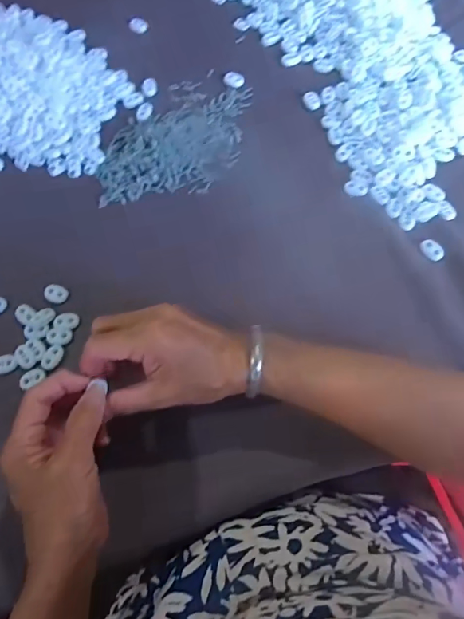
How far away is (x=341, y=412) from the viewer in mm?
339

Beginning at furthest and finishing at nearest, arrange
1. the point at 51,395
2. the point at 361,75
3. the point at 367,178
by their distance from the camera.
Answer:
the point at 361,75 > the point at 367,178 > the point at 51,395

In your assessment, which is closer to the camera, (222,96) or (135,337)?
(135,337)

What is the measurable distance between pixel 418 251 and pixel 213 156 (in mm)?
230

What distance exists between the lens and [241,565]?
0.33m

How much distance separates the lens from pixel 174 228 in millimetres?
578

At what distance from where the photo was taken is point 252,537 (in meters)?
0.34

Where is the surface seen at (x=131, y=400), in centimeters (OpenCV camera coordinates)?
(-7.4, 6.7, 33.7)

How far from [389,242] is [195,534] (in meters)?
0.31

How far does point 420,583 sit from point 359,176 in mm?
355

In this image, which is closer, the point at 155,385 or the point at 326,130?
the point at 155,385

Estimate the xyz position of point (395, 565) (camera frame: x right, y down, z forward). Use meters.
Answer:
(0.117, 0.184, 0.329)

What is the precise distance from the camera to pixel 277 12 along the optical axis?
55.8 cm

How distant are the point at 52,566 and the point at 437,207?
429 mm

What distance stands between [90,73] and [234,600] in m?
0.54

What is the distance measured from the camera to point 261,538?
13.50 inches

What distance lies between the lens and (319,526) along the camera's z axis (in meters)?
0.35

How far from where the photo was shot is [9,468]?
0.987 ft

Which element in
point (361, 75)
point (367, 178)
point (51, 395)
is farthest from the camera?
point (361, 75)

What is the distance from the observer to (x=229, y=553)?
33.7 cm

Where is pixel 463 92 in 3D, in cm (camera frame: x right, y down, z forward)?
(24.7, -23.2, 48.8)

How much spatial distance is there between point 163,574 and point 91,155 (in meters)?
0.41
